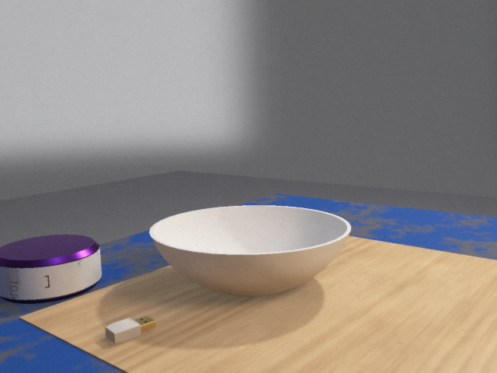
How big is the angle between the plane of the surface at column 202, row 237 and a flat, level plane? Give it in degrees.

51°.

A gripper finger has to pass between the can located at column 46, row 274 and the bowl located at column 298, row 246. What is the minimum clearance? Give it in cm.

5 cm.

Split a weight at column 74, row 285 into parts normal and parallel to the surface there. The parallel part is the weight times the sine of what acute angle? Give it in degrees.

90°.

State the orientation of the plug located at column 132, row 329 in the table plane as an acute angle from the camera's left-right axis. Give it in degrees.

41°.

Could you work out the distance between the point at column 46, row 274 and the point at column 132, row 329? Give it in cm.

10 cm.

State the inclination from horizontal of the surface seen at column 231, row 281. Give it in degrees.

50°.

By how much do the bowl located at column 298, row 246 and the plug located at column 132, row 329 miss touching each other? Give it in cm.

4 cm.

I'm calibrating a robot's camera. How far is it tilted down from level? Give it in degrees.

9°.

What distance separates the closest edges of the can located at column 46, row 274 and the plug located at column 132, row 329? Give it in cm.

8 cm.

